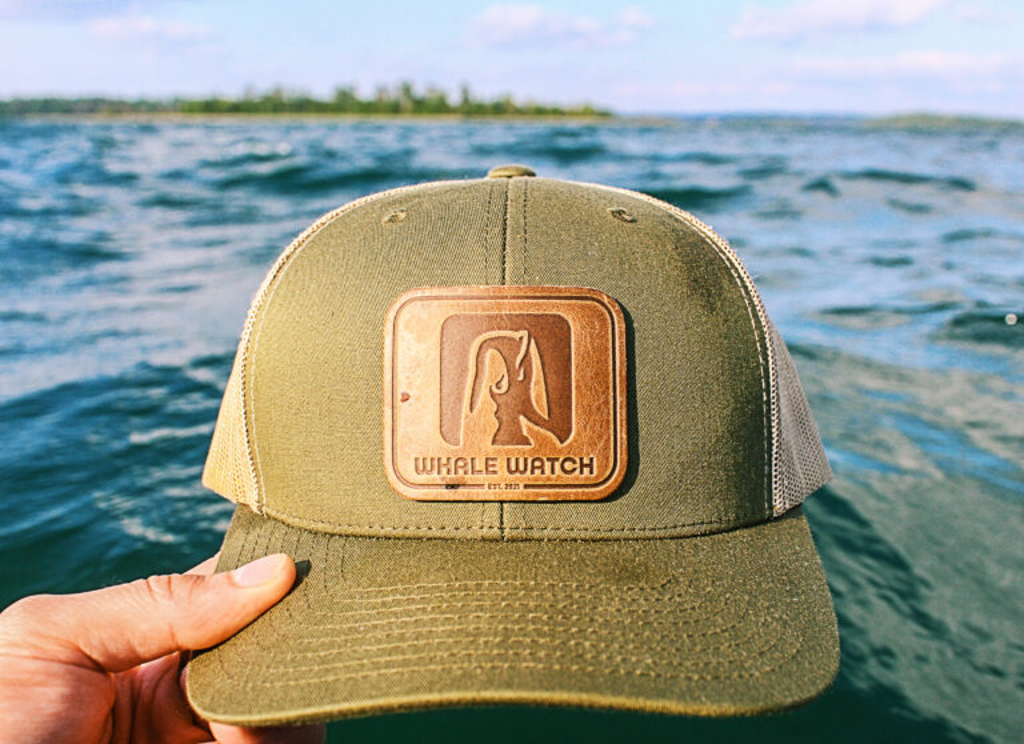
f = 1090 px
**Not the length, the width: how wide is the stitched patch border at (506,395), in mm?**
~68 mm

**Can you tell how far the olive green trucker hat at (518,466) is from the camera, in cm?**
~30.8 cm

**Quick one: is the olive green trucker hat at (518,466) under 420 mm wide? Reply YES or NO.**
YES

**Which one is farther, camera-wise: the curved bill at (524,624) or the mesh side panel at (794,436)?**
The mesh side panel

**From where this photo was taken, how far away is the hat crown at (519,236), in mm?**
~329 mm

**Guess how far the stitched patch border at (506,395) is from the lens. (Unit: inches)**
~12.1 in

